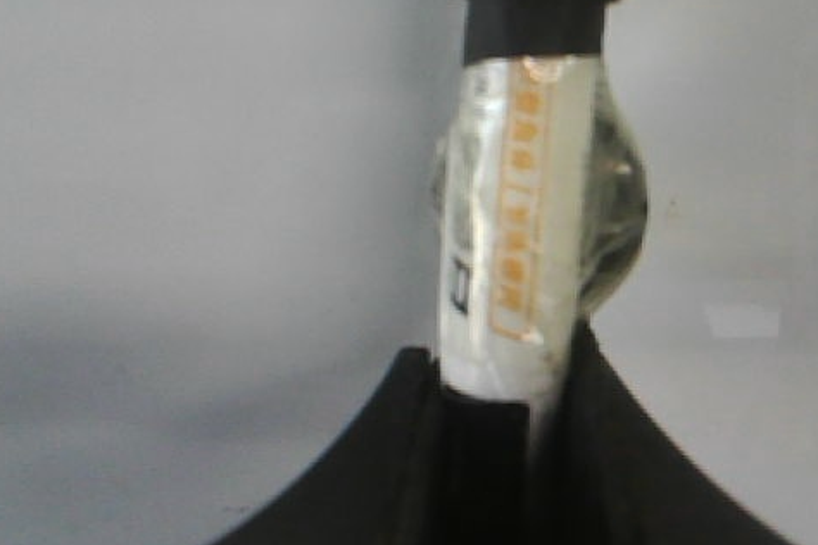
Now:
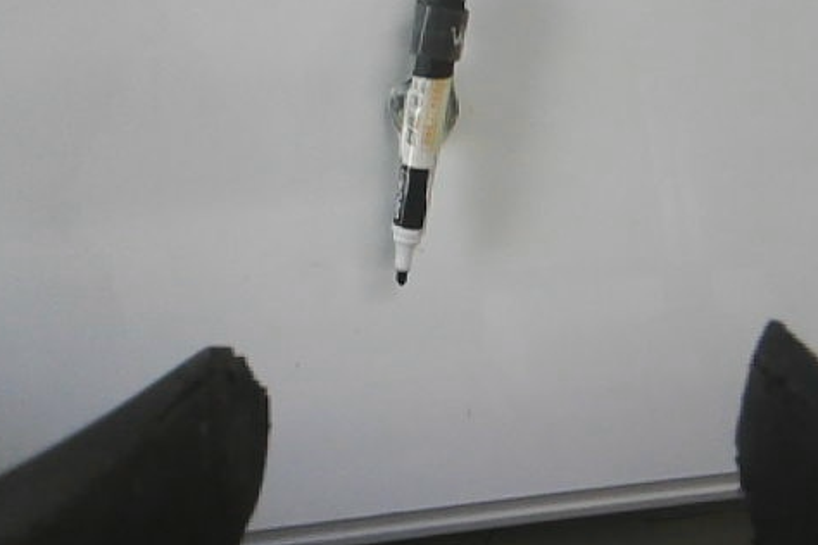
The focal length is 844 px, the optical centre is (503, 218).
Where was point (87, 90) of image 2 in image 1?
out of view
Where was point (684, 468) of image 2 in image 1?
out of view
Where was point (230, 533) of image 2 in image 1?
on the gripper
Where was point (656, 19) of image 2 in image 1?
out of view
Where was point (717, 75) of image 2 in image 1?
out of view
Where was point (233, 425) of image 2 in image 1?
on the gripper
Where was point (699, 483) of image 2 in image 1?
out of view
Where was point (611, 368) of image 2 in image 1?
out of view
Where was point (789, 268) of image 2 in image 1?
out of view
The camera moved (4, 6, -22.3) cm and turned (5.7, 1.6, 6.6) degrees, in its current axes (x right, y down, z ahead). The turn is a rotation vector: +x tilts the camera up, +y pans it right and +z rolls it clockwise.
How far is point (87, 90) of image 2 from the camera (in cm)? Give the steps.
Same point in image 1: out of view, so can't triangulate
Estimated depth ≈ 34.6 cm
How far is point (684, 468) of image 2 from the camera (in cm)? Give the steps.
Same point in image 1: out of view, so can't triangulate
Estimated depth ≈ 46.5 cm
